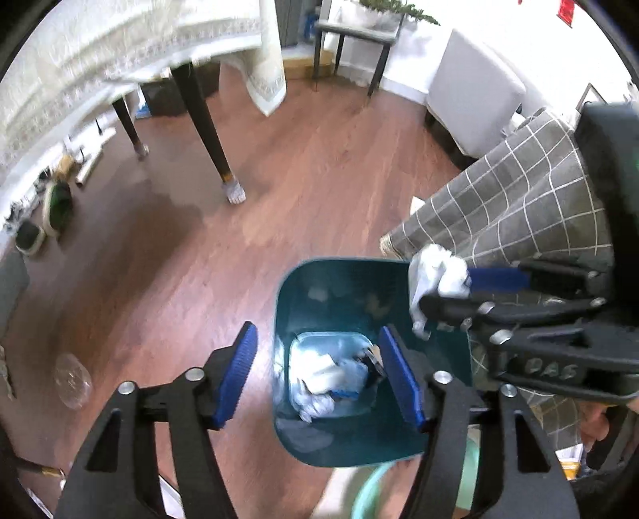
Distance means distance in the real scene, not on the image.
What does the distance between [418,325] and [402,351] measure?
63mm

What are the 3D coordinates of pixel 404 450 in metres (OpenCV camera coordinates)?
(0.091, 0.196, 0.191)

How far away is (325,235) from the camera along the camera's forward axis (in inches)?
25.33

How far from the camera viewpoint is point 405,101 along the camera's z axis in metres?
1.27

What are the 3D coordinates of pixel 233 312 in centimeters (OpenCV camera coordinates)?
(-18.4, 10.6, 51.2)

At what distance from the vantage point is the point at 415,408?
0.225 feet

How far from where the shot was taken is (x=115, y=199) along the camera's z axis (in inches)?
24.34

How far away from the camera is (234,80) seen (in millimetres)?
1155

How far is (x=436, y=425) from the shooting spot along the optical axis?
2.29 inches

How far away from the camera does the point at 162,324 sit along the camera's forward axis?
18.42 inches

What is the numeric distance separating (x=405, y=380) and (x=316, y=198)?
66.7 centimetres

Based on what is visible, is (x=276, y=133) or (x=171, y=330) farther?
(x=276, y=133)

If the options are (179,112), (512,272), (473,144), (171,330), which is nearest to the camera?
(512,272)

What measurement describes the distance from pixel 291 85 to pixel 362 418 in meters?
1.55

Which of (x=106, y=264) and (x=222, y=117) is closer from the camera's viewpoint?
(x=106, y=264)

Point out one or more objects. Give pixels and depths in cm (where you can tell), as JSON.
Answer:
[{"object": "lace cloth", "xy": [120, 48]}, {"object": "paper ball", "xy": [435, 276], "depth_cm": 14.2}, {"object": "grey checked cloth", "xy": [519, 208], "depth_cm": 18.6}, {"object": "teal trash bin", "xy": [296, 288]}]

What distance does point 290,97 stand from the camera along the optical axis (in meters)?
1.05

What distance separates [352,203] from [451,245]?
1.336 ft
